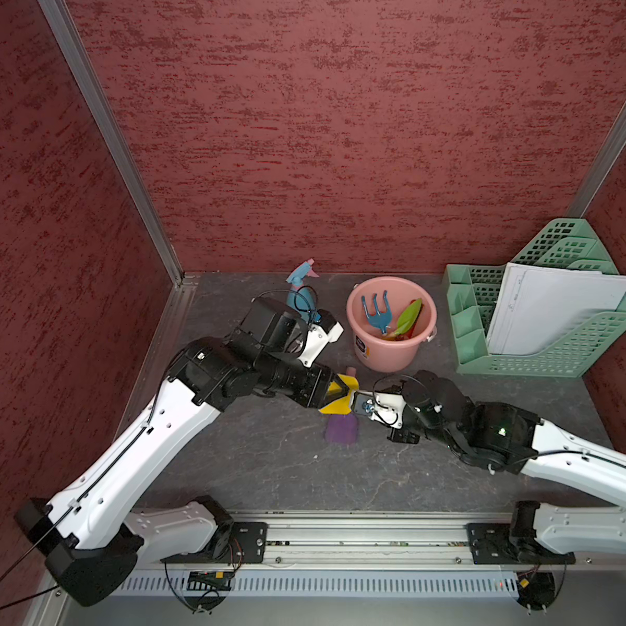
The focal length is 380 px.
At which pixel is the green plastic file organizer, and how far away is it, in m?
(473, 290), 1.086 m
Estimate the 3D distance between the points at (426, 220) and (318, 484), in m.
0.763
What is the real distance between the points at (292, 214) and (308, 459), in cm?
65.9
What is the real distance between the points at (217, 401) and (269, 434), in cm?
49.2
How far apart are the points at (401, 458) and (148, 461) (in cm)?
60.3
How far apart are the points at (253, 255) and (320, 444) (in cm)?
63.3
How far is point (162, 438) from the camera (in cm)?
41.0
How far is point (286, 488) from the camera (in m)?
0.825
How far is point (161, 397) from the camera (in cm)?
43.2
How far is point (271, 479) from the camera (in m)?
0.838
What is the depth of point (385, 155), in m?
0.943
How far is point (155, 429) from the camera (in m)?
0.414
